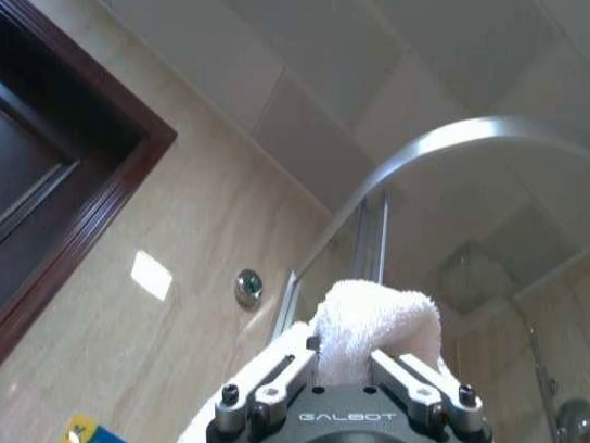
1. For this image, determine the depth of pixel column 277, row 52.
approximately 4.2ft
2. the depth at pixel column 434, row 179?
approximately 4.4ft
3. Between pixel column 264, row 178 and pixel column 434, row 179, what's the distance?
approximately 2.2ft
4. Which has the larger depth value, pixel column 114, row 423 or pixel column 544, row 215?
pixel column 544, row 215
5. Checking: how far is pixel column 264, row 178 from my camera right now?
approximately 4.7ft
